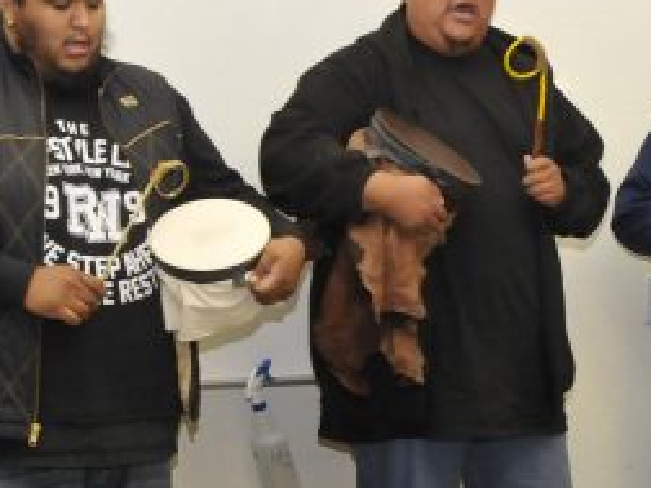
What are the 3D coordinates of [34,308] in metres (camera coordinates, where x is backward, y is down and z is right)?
(-3.66, 0.11, -0.49)

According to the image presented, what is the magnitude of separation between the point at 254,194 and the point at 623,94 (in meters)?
1.22

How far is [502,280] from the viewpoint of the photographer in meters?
4.17

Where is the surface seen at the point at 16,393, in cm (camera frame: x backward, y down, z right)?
(-373, 26, -53)

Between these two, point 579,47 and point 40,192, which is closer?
point 40,192

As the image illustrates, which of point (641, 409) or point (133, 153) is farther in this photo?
point (641, 409)

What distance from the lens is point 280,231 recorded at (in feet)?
13.0

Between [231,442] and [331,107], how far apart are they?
836 millimetres

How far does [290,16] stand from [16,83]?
86cm

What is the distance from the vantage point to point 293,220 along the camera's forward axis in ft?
13.6

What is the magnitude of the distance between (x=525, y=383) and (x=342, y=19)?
92cm

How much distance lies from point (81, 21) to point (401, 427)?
1012 mm

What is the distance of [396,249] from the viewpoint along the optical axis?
3.99m

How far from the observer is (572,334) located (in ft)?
15.9

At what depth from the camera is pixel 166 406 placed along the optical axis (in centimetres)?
390

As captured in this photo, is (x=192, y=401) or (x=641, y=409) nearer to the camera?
(x=192, y=401)

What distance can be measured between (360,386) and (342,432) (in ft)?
0.42

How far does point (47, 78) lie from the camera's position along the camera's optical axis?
151 inches

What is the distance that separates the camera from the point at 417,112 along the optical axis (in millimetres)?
4189

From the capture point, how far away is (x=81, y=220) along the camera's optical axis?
12.5 ft

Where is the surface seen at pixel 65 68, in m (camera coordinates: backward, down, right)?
(-3.80, -0.31, -0.46)
